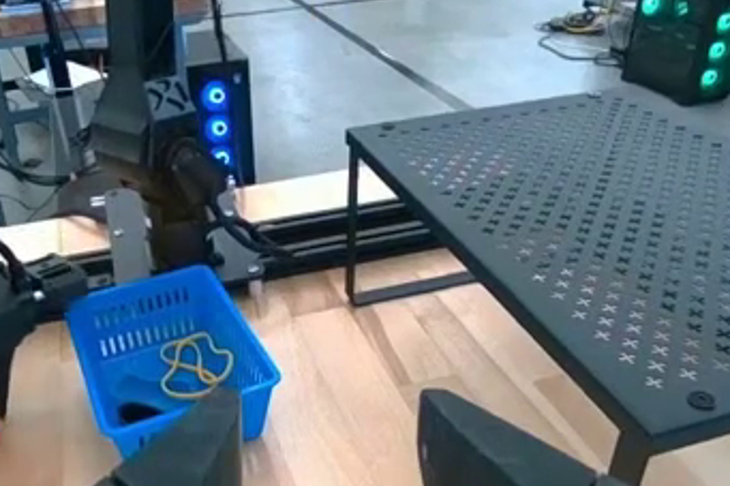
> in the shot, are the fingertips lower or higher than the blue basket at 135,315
Lower
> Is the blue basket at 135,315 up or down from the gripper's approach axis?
Down
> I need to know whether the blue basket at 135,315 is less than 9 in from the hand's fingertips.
No
